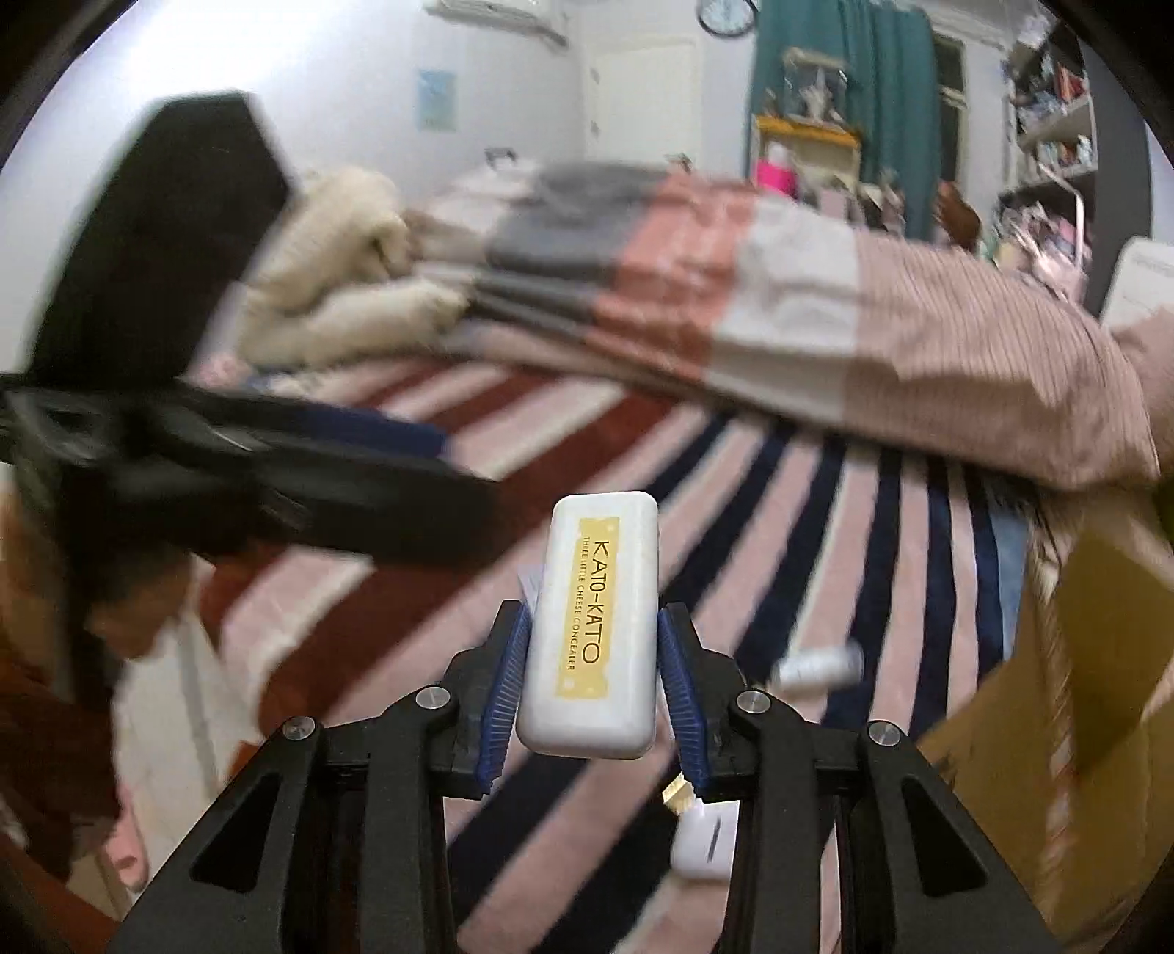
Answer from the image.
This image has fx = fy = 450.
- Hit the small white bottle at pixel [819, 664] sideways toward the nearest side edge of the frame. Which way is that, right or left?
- right
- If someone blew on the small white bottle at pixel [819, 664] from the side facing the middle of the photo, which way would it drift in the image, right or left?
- right
